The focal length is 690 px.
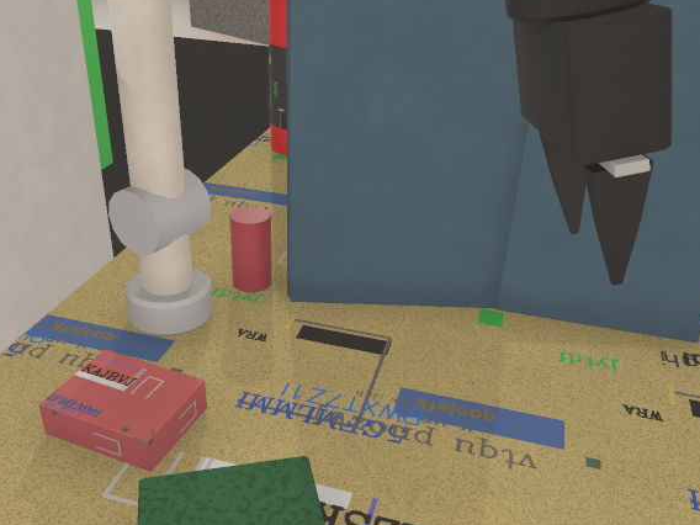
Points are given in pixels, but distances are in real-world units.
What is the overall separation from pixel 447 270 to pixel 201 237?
29.1 cm

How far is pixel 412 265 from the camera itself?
2.142ft

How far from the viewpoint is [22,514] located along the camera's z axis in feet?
1.447

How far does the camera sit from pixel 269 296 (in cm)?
67.9

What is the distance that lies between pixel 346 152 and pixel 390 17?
116 millimetres

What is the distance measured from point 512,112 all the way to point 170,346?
354 millimetres

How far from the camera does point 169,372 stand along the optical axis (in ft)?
1.723

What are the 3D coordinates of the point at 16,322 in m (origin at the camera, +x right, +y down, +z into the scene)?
(-0.551, 0.099, 1.139)

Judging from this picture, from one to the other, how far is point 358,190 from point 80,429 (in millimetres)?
297

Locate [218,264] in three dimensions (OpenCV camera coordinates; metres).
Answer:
(-0.139, 0.002, 0.729)

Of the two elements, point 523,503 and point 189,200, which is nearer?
point 523,503

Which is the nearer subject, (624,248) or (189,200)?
(624,248)

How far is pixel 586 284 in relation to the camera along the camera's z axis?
2.083 feet

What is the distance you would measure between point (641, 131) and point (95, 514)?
391 millimetres

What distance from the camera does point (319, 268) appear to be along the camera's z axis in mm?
654

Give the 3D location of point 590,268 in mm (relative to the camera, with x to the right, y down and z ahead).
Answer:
(217, 5, 626)

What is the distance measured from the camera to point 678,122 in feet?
1.806

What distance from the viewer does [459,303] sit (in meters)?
0.674

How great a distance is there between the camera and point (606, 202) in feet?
1.115

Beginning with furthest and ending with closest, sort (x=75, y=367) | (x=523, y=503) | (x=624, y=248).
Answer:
(x=75, y=367) → (x=523, y=503) → (x=624, y=248)

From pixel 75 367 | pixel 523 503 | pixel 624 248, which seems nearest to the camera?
pixel 624 248

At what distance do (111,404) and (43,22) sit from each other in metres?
0.823
